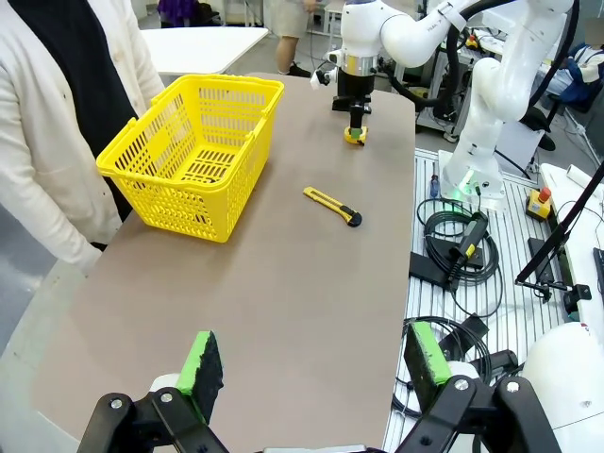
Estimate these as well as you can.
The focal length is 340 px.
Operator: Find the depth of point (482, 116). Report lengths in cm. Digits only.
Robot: 81.0
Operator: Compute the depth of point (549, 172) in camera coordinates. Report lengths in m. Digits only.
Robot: 0.973
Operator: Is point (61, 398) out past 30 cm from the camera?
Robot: Yes
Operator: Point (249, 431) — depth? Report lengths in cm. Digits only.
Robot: 43.8
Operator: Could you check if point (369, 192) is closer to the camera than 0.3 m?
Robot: No
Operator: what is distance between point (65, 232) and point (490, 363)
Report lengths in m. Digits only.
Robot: 0.921
